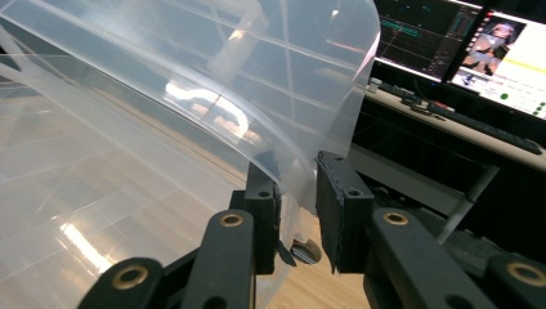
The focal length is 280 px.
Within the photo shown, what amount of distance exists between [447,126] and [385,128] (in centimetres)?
79.3

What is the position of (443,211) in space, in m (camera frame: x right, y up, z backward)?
(0.917, -0.306, -1.489)

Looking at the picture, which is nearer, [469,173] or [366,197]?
[366,197]

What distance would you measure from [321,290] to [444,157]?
5.711 ft

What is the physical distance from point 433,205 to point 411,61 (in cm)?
77.0

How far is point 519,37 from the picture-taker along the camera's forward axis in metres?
1.173

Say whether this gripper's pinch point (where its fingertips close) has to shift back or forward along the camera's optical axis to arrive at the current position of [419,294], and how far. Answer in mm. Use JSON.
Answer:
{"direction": "back", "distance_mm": 65}

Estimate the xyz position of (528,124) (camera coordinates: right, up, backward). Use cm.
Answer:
(120.0, 14.3, -130.2)

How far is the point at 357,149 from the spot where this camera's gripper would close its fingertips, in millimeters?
1590

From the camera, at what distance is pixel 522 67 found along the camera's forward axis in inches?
47.13

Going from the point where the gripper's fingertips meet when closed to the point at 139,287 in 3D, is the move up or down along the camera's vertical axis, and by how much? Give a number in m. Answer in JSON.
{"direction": "down", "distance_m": 0.018}

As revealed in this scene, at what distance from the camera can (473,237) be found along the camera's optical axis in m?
1.824

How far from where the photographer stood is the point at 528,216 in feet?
5.476

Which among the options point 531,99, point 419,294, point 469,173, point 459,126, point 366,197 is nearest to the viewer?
point 419,294

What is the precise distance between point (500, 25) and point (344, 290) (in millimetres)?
1420

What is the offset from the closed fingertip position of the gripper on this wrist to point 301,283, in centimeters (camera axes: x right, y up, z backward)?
(2.6, -14.6, -21.6)

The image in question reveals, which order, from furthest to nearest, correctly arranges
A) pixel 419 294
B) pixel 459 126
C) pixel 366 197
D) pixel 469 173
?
pixel 469 173 → pixel 459 126 → pixel 366 197 → pixel 419 294

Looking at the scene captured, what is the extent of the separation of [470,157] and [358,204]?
105.6 centimetres

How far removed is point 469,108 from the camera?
1.379 m

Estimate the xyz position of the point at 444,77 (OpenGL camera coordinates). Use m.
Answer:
(0.831, 0.371, -1.340)

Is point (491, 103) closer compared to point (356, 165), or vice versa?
point (491, 103)

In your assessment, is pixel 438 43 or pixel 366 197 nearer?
pixel 366 197

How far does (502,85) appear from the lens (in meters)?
1.245

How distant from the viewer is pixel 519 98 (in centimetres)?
123.3

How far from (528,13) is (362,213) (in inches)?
62.90

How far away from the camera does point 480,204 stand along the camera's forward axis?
175.5cm

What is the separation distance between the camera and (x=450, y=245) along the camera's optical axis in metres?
1.677
